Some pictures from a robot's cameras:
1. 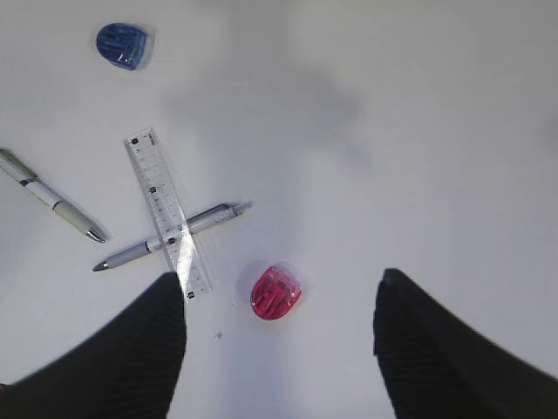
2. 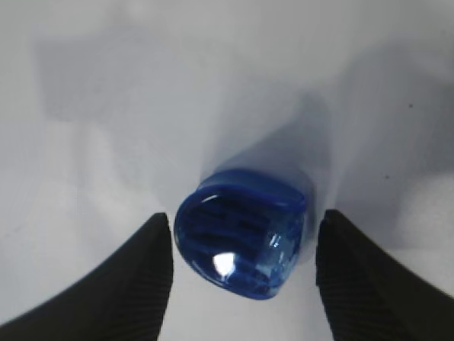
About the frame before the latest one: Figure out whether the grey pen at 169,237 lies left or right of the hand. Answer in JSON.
{"result": "left"}
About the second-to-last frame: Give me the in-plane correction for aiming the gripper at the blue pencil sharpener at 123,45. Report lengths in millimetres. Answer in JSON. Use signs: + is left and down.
{"left_mm": 132, "down_mm": -33}
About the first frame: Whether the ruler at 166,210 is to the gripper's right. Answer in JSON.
{"result": false}
